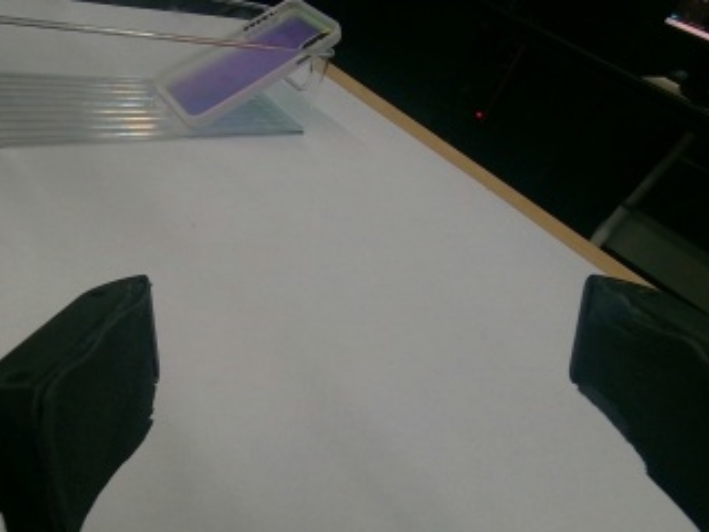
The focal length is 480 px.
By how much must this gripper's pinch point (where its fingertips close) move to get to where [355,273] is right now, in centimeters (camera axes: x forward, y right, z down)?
(18.7, -0.1, -0.2)

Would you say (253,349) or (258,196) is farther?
(258,196)

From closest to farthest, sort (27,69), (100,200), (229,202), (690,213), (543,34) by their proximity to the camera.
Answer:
(100,200) < (229,202) < (27,69) < (543,34) < (690,213)

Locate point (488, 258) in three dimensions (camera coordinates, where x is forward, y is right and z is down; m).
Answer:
(0.377, 0.102, -0.006)

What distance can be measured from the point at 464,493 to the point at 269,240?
0.171 metres

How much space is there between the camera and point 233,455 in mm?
183

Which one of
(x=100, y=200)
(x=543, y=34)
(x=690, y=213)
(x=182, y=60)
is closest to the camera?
(x=100, y=200)

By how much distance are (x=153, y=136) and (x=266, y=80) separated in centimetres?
9.6

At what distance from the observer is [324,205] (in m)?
0.347

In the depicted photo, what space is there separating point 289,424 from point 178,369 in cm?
5.3

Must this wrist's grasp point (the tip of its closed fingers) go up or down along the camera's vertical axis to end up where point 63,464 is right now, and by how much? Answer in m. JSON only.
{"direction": "down", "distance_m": 0.019}

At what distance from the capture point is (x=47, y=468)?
0.057m

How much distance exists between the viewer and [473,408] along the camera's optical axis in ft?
0.820

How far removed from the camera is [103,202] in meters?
0.261

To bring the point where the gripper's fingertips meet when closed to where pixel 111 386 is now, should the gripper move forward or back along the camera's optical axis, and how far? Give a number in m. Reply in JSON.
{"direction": "back", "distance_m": 0.041}

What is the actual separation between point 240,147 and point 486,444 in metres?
0.267

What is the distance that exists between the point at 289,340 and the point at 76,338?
6.84 inches

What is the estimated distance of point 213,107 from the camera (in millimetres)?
354

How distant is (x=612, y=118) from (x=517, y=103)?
35.5cm

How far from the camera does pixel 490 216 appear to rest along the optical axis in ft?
1.433

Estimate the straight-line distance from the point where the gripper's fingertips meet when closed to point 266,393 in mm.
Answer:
116

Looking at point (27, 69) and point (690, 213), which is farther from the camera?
point (690, 213)

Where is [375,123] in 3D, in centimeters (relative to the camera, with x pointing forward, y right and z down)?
(50.9, 2.1, -15.0)

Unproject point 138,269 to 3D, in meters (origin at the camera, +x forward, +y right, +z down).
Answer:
(0.234, -0.108, 0.002)

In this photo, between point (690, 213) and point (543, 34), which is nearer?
point (543, 34)

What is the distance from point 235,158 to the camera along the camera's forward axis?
0.351 metres

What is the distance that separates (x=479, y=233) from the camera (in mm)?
401
